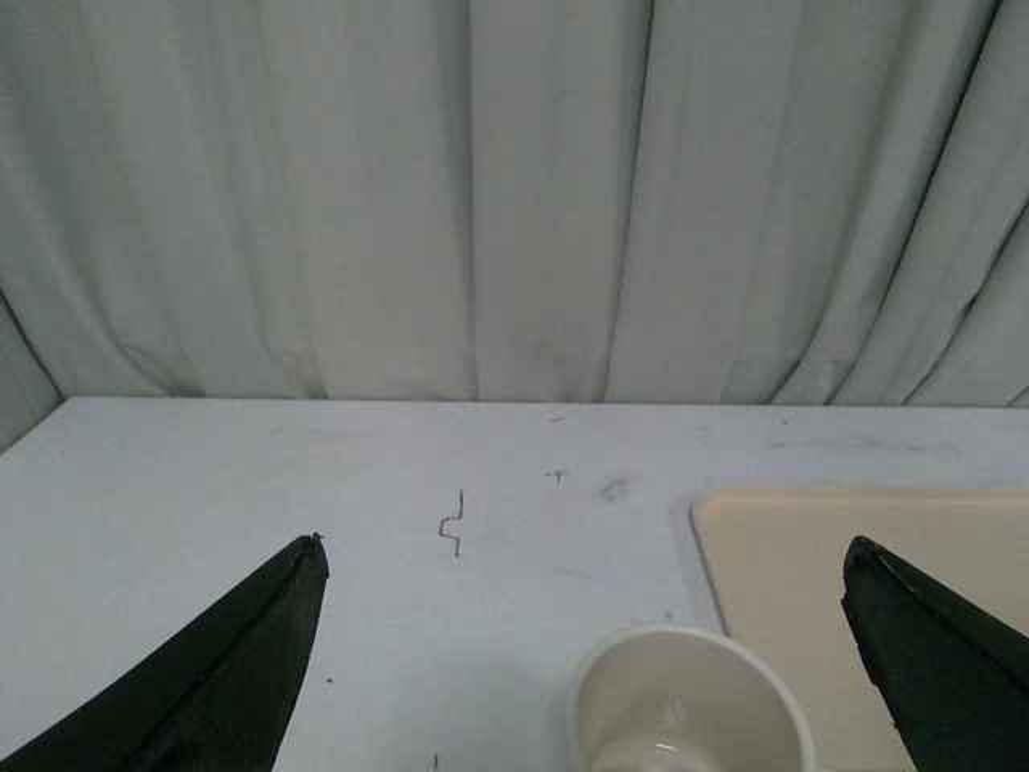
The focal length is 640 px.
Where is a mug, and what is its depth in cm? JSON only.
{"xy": [690, 705], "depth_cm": 30.7}
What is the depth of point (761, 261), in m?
0.505
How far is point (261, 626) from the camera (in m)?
0.079
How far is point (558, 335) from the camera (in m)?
0.545
